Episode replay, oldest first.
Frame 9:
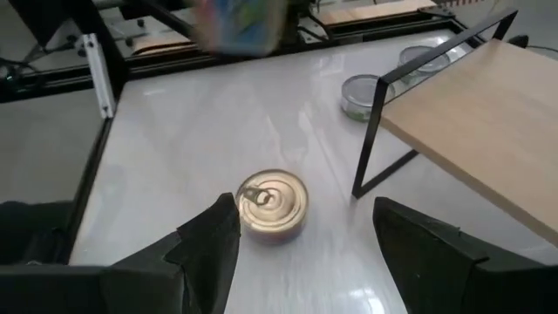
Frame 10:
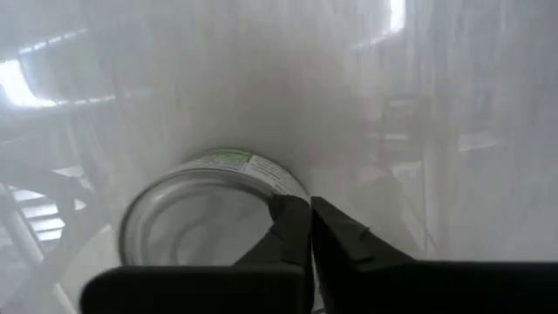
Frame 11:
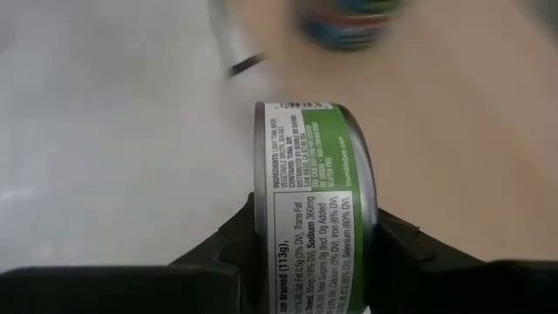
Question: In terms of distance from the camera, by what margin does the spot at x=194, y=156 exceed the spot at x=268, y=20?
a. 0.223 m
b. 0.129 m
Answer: b.

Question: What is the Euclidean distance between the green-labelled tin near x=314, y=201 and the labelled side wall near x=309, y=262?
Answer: 0.016 m

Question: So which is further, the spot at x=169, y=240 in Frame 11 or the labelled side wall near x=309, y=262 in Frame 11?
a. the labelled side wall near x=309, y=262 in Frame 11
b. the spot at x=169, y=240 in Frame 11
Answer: b.

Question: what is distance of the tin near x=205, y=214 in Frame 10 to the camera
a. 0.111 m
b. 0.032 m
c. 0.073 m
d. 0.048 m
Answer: a.

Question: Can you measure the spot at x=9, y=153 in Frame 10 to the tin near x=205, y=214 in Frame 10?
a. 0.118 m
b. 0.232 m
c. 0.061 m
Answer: a.

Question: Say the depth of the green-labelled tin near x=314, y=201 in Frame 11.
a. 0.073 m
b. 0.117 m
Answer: a.

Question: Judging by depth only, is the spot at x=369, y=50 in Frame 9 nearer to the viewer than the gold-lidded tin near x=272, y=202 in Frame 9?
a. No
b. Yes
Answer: a.

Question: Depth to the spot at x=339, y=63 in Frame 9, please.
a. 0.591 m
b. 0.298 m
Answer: a.

